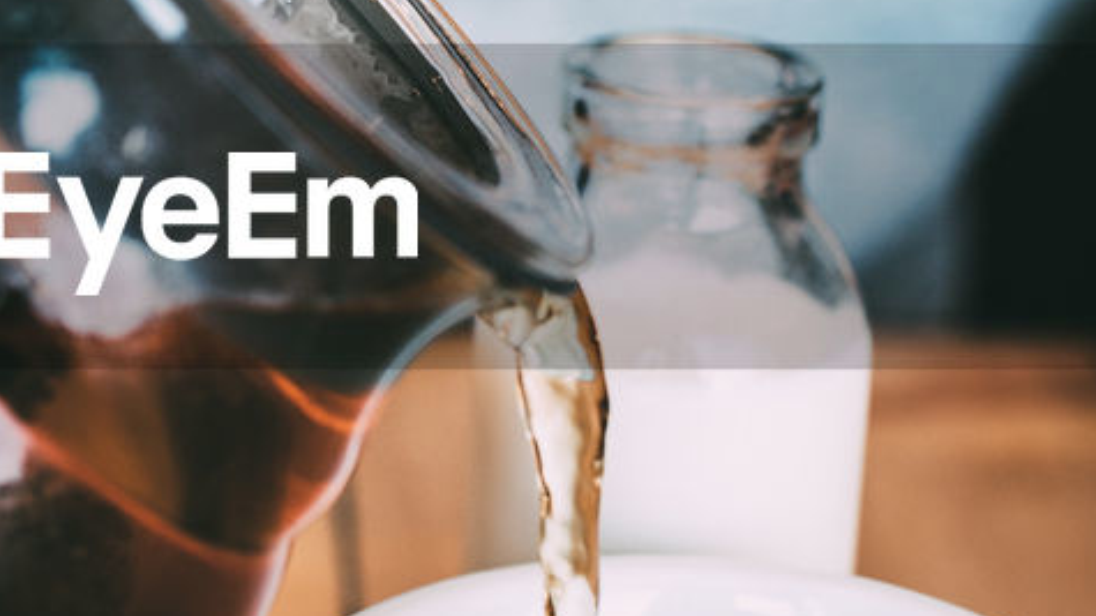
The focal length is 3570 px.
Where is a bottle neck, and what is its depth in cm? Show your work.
Location: (695, 111)
Opposite edges: (568, 100), (815, 128)
Apparent size = √((815 - 568)² + (128 - 100)²) = 249 px
Physical size ≈ 3.6 cm
Depth = focal length × physical size / apparent size = 3570 × 3.6 / 249 = 51.6 cm
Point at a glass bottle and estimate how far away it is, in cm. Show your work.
Location: (718, 303)
Opposite edges: (670, 33), (760, 557)
Apparent size = √((760 - 670)² + (557 - 33)²) = 532 px
Physical size ≈ 7.7 cm
Depth = focal length × physical size / apparent size = 3570 × 7.7 / 532 = 51.7 cm
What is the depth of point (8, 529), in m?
0.359
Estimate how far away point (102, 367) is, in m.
0.359
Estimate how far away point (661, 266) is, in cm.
52.3
